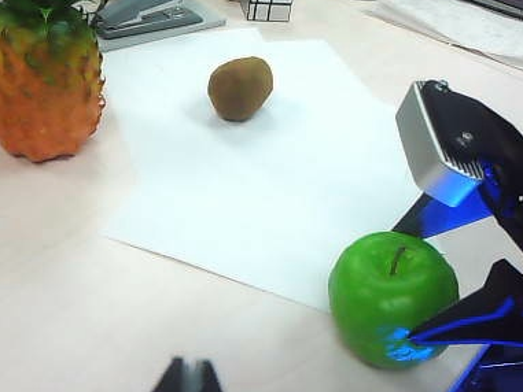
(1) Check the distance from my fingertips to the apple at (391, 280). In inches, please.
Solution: 11.7 inches.
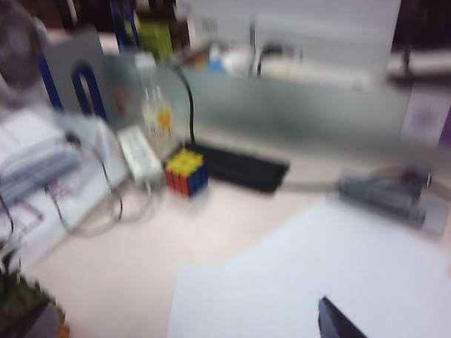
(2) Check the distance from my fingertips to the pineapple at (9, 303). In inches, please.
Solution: 13.2 inches.
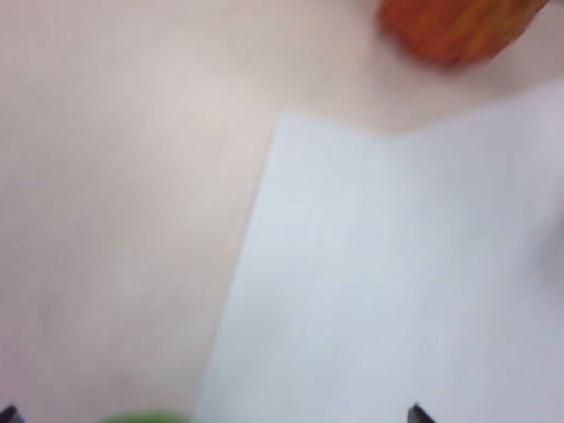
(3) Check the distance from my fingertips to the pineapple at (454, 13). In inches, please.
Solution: 10.1 inches.
